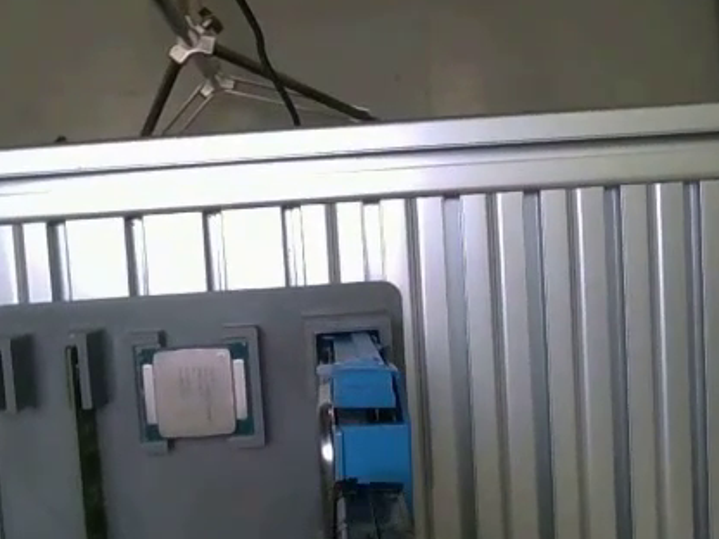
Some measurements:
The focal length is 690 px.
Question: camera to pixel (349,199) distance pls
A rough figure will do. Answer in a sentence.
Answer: Pixel (349,199) lies at roughly 35 centimetres from the camera.

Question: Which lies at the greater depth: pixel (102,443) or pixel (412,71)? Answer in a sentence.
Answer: Checking pixel (102,443) against pixel (412,71), the farther from the camera turns out to be pixel (412,71).

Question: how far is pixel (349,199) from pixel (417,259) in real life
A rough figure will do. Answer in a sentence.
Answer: The real-world distance between pixel (417,259) and pixel (349,199) is approximately 5 centimetres.

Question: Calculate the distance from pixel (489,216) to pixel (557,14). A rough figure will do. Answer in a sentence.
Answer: The Euclidean distance from pixel (489,216) to pixel (557,14) measures 98 centimetres.

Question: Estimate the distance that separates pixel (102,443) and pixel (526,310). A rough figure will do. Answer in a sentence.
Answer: The distance separating pixel (102,443) and pixel (526,310) is roughly 22 centimetres.

